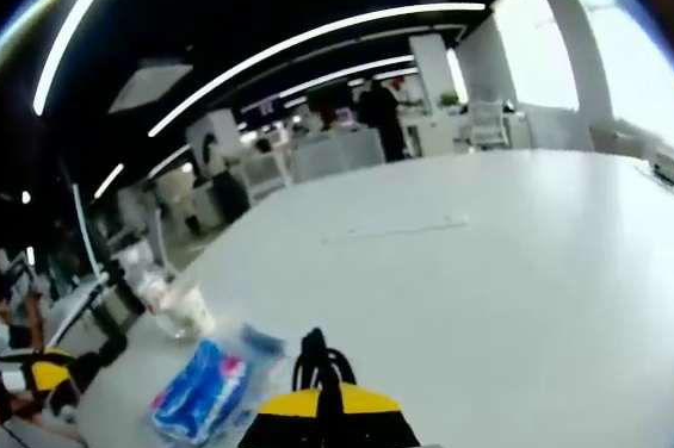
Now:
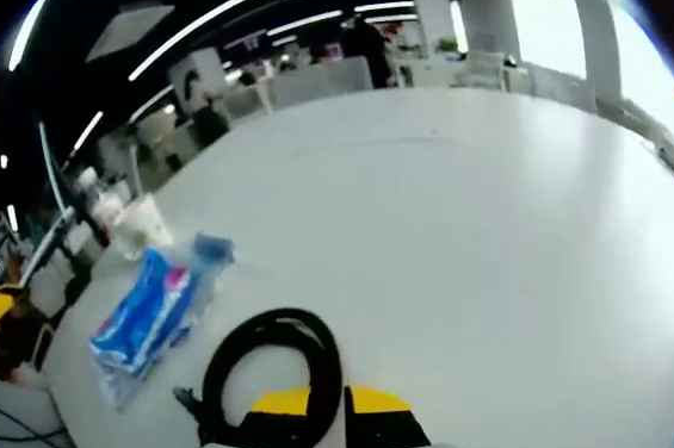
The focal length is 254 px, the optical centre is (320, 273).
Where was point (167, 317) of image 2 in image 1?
[227, 400]
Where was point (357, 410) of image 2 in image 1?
on the gripper
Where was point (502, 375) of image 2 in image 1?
[498, 435]
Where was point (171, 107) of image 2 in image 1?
[188, 166]
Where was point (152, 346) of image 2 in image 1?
[214, 423]
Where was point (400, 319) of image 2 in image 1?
[422, 402]
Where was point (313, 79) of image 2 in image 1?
[327, 149]
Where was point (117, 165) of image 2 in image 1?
[136, 219]
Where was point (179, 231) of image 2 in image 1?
[220, 316]
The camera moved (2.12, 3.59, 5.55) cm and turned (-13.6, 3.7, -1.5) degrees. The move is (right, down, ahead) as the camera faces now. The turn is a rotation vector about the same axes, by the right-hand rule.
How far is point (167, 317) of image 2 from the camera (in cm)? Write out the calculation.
In image 1: (227, 400)
Lens distortion: too large to triangulate
Depth by eye ≈ 20.1 cm
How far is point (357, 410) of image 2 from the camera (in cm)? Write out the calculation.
In image 1: it moves with the camera, so can't triangulate
Depth by eye ≈ 8.1 cm
